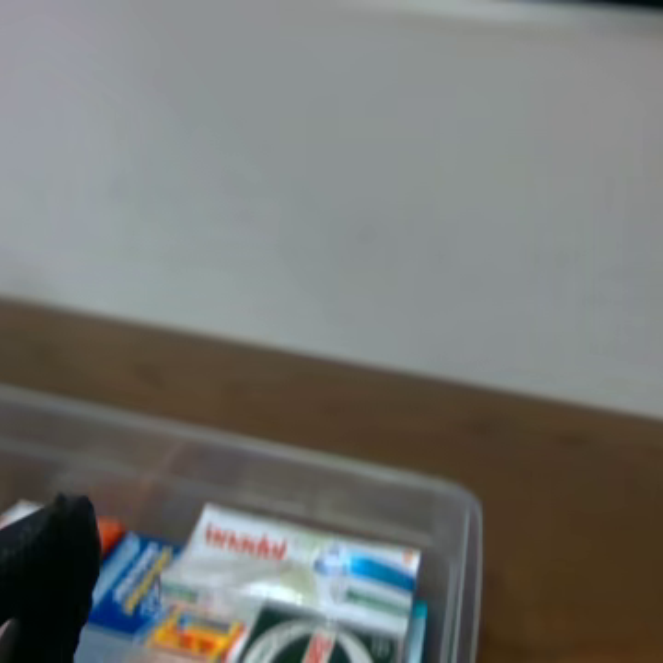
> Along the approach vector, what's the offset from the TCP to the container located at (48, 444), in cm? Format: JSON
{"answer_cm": 21.0}
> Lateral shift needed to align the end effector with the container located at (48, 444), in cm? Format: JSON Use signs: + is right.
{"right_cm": -19.9}
